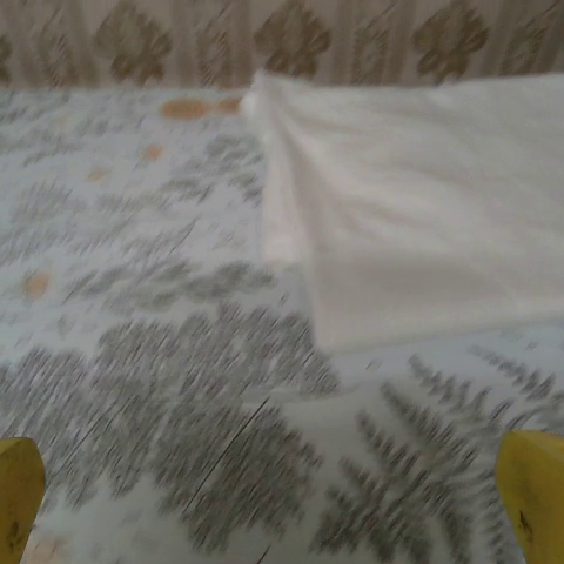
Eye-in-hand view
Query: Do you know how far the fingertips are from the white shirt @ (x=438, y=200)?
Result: 21.1 cm
